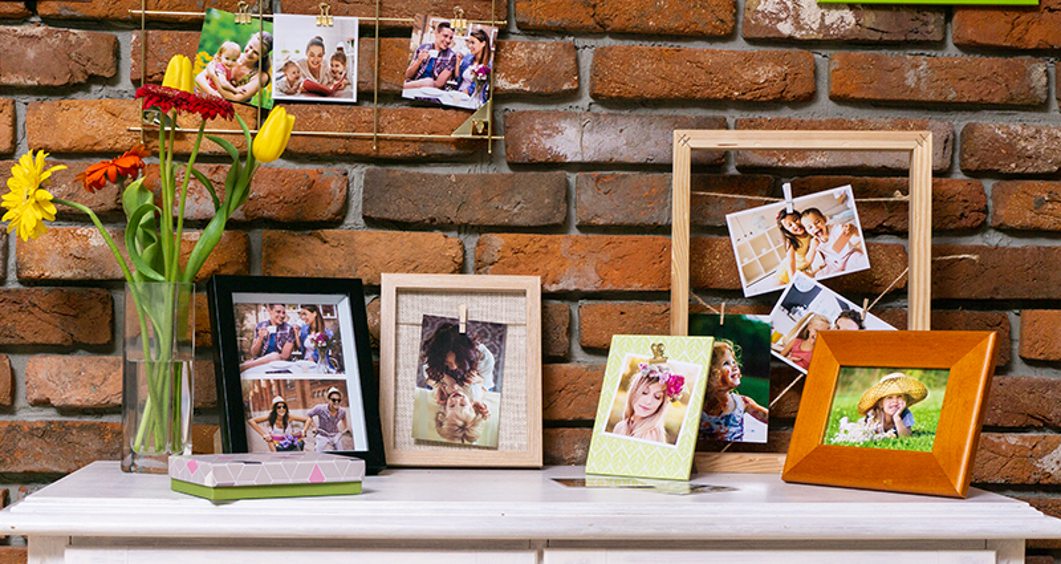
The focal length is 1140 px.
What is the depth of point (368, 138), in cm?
131.8
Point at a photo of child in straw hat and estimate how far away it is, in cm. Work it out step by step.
Pixel: (886, 408)
Endpoints: (829, 416), (942, 400)
Size in pixels = √((942 - 829)² + (416 - 400)²) = 114 px
True size ≈ 11.7 cm
Depth = focal length × true size / size in pixels = 1140 × 11.7 / 114 = 117.0 cm
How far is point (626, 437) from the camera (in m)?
1.22
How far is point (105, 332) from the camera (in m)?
1.29
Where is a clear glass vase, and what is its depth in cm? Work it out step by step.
Pixel: (157, 374)
Endpoints: (151, 473), (162, 283)
Size in pixels = √((162 - 151)² + (473 - 283)²) = 190 px
True size ≈ 19.6 cm
Depth = focal length × true size / size in pixels = 1140 × 19.6 / 190 = 117.6 cm
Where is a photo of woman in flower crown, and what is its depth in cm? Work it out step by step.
Pixel: (651, 400)
Endpoints: (631, 438), (671, 361)
Size in pixels = √((671 - 631)² + (438 - 361)²) = 87 px
True size ≈ 9.2 cm
Depth = focal length × true size / size in pixels = 1140 × 9.2 / 87 = 120.6 cm
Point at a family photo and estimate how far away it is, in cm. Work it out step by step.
Pixel: (797, 240)
Endpoints: (736, 254), (861, 226)
Size in pixels = √((861 - 736)² + (254 - 226)²) = 128 px
True size ≈ 14.5 cm
Depth = focal length × true size / size in pixels = 1140 × 14.5 / 128 = 129.1 cm
